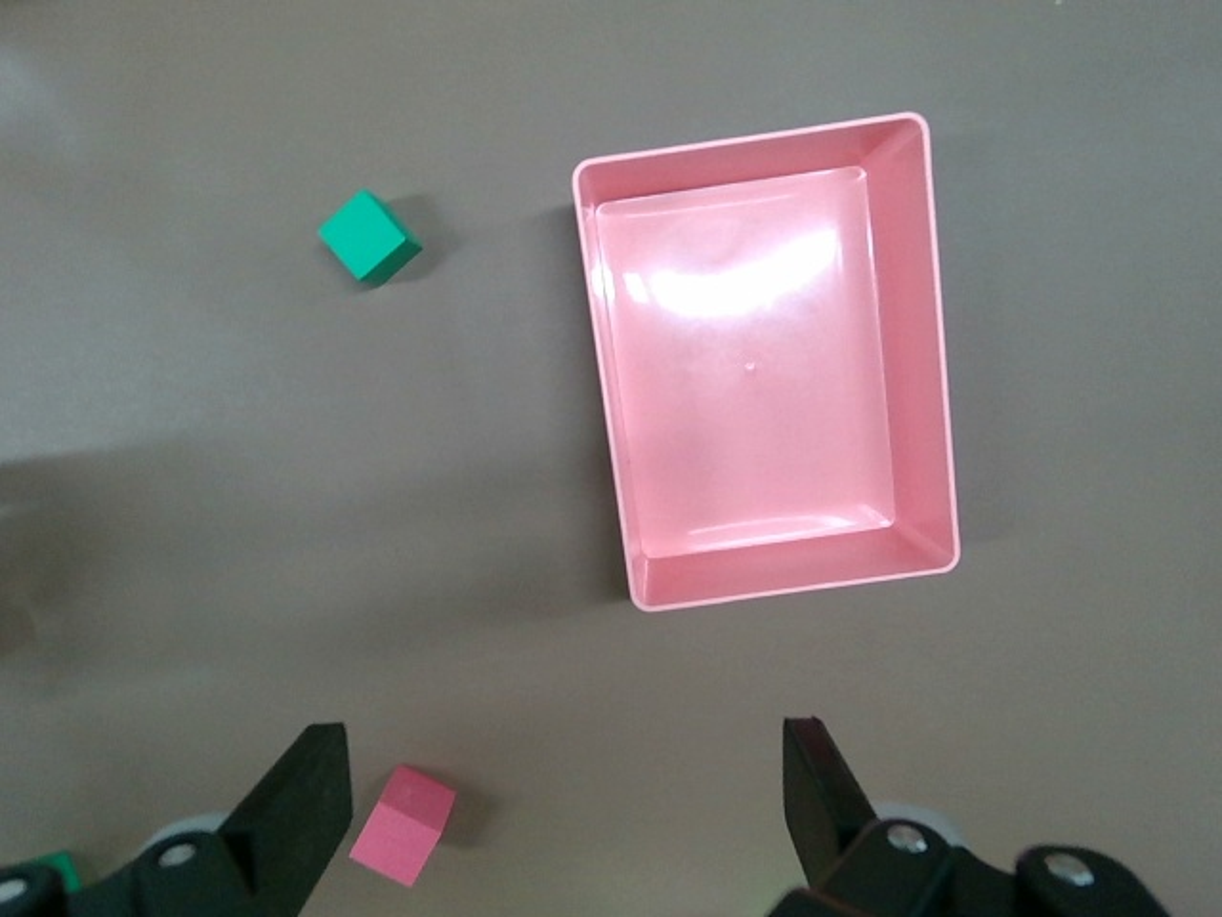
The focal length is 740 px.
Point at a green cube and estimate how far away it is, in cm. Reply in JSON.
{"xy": [363, 234], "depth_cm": 55.3}
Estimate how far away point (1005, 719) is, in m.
0.662
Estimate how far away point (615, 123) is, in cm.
58.4
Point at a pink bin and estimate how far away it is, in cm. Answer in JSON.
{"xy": [760, 268], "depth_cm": 60.1}
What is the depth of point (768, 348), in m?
0.612
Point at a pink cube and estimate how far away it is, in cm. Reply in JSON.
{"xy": [405, 826], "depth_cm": 61.9}
